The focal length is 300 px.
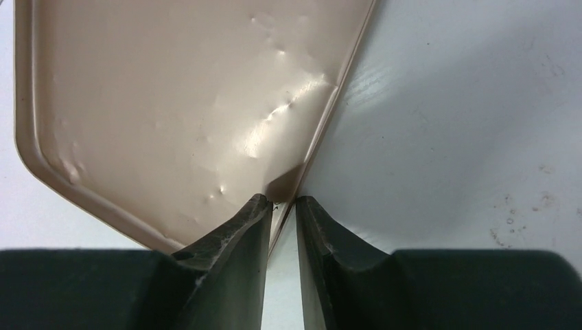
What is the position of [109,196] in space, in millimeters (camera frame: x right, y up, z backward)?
(-118, -21, -194)

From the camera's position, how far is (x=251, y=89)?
5.61 inches

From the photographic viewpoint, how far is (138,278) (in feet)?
0.102

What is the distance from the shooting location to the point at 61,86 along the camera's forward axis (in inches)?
7.11

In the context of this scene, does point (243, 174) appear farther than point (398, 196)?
Yes

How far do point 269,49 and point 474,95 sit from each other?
0.087 m

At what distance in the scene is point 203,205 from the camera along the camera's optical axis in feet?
0.562

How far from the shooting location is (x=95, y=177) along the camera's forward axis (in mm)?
193

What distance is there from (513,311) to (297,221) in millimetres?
121

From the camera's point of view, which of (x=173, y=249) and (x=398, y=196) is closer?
(x=398, y=196)

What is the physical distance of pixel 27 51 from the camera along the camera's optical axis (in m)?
0.175

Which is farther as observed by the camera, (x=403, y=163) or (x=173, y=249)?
(x=173, y=249)

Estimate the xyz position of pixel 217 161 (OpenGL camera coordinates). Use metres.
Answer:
(-0.038, 0.002, -0.160)

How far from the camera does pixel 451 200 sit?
12.8 cm

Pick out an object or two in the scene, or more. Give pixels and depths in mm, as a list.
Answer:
- lid (171, 103): 159 mm

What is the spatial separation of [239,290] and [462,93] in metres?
0.108

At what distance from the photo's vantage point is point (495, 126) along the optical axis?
11.5cm

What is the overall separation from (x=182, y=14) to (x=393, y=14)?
0.318 ft
